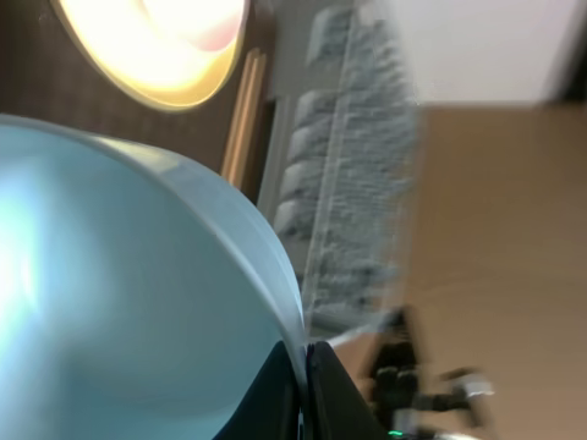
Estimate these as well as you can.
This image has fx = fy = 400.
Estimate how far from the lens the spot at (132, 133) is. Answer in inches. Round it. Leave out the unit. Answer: 12
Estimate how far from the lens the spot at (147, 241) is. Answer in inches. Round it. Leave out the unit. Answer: 5
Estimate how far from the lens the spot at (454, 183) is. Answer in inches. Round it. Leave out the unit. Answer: 38
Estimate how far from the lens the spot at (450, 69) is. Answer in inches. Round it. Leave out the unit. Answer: 34
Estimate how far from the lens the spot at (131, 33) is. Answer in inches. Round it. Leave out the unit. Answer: 11
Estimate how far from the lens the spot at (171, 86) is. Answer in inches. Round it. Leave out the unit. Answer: 12
